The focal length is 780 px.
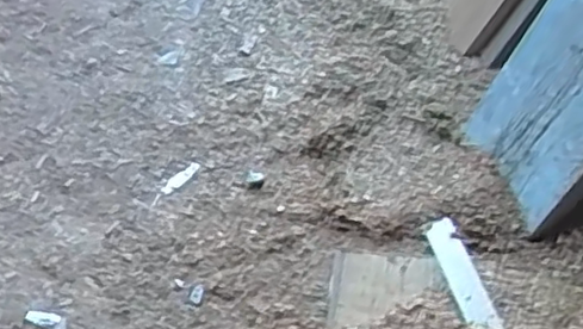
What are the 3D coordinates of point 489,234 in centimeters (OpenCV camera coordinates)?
(30.9, 10.9, 121.7)

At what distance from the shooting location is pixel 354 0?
1.63m

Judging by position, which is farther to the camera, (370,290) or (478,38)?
(478,38)

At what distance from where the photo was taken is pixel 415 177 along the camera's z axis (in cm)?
132.7

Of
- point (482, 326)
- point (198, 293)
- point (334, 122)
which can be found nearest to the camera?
point (482, 326)

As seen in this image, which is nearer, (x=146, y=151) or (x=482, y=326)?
(x=482, y=326)

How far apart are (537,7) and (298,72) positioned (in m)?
0.45

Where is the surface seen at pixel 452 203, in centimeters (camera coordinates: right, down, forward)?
(25.9, 6.2, 125.4)

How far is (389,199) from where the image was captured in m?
1.30

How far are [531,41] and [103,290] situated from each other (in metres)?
0.79

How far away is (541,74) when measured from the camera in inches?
47.83

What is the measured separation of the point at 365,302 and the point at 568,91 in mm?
436

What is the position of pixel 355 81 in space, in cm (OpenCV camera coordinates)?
(12.1, -15.6, 146.3)

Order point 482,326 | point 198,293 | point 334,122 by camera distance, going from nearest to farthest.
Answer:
point 482,326, point 198,293, point 334,122

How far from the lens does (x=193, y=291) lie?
1225mm

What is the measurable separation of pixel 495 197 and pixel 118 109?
71.8cm

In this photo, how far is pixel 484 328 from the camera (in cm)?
109.6

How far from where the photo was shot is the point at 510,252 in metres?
1.19

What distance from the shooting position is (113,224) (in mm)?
1316

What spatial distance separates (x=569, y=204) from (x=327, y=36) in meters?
0.62

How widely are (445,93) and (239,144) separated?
38.7 cm

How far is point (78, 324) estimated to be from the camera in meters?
1.20

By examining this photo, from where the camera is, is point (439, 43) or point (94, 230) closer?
point (94, 230)
